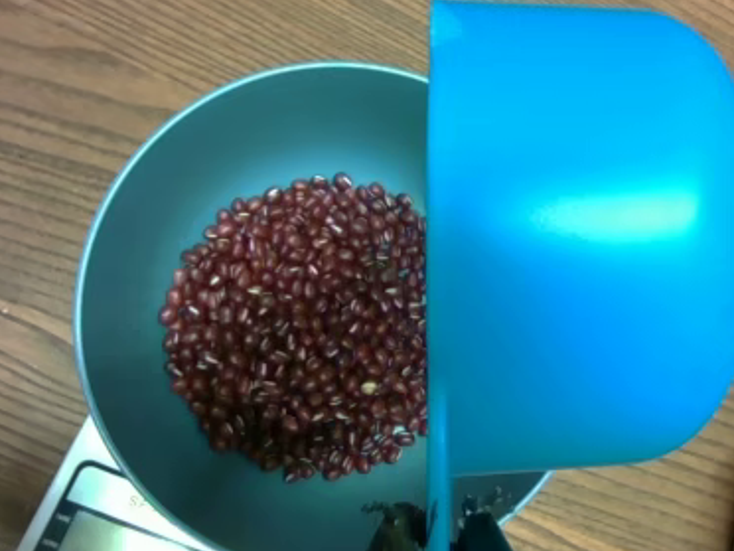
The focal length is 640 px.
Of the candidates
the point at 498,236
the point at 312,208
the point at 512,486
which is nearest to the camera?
the point at 498,236

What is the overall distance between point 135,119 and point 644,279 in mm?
276

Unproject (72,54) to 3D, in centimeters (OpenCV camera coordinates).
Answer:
(-13.0, -9.9, 31.1)

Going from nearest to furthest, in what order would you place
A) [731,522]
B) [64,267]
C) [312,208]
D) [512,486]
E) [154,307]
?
[512,486] < [154,307] < [312,208] < [64,267] < [731,522]

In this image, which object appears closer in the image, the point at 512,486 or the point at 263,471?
the point at 512,486

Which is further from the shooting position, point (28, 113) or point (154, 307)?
point (28, 113)

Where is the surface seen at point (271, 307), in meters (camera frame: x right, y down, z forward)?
(-0.035, 0.012, 0.248)

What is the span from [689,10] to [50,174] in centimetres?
35.6

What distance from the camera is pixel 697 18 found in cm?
36.8

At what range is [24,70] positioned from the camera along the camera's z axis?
1.006 ft

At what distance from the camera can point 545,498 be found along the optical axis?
30.5 cm

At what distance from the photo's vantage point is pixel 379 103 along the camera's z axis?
0.234 m

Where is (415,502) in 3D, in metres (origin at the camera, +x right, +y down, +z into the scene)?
(0.019, 0.086, 0.240)

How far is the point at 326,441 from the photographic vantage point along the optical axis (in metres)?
0.247

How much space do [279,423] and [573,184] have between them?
0.608ft

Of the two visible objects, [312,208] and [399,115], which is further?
[312,208]

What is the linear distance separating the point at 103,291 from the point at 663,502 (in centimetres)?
28.2

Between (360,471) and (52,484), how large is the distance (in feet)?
0.390

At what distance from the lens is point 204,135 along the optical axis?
22.0cm

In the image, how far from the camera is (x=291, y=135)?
24.5cm

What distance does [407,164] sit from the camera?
0.262 metres

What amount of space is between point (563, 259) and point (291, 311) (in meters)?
0.176

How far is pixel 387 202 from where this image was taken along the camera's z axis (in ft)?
0.880
